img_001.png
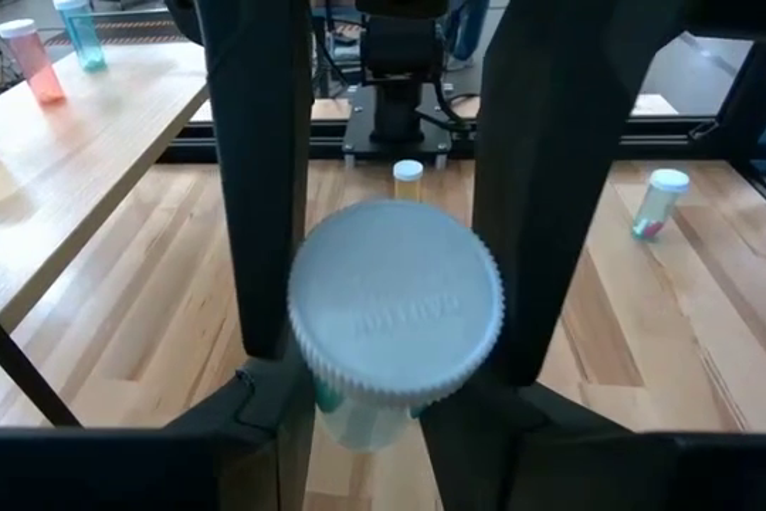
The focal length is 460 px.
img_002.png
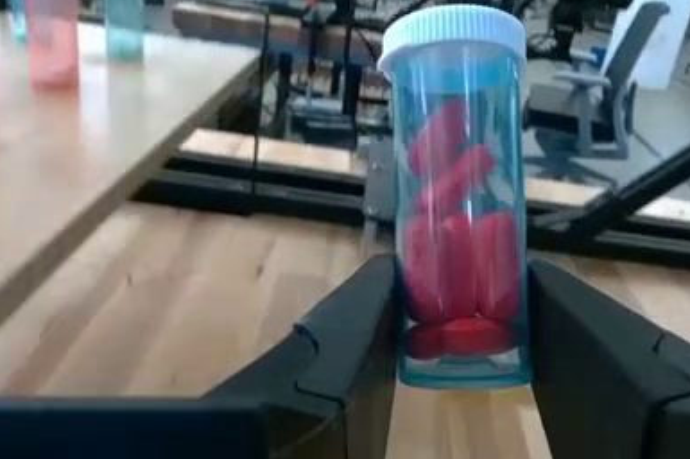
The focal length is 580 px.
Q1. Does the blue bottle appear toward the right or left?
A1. right

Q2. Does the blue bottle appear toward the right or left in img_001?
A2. left

